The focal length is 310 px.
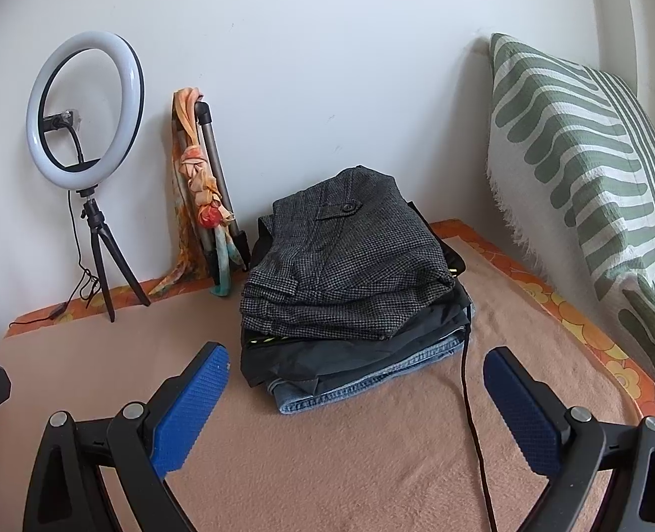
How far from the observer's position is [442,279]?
0.943ft

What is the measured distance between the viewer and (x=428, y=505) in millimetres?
185

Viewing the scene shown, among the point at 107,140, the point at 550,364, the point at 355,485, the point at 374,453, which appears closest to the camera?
the point at 355,485

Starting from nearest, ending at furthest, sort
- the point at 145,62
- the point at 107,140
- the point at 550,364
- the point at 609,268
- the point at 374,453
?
the point at 374,453 → the point at 550,364 → the point at 609,268 → the point at 145,62 → the point at 107,140

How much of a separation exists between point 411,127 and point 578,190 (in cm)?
32.1

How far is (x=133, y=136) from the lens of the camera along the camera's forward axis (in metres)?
0.35

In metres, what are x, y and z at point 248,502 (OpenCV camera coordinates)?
(-0.074, 0.206, 0.205)

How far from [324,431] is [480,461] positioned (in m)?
0.15

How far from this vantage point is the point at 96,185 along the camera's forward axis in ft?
1.24

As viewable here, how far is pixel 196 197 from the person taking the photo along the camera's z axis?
0.41m

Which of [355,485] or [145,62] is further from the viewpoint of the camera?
[145,62]

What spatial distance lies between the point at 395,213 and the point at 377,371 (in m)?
0.17

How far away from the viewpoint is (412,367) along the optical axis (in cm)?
31.2

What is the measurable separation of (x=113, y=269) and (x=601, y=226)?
883 mm

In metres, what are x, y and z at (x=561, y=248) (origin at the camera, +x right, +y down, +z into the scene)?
(0.384, -0.027, 0.403)

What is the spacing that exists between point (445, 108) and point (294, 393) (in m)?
0.55

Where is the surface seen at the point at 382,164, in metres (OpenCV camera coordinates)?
(0.100, -0.190, 0.548)

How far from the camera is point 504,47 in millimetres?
395

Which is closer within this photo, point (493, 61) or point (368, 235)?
point (368, 235)

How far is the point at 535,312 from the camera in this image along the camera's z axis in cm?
35.2

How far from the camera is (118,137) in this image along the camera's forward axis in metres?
0.33

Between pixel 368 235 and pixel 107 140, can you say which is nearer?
pixel 368 235

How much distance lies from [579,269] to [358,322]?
394mm
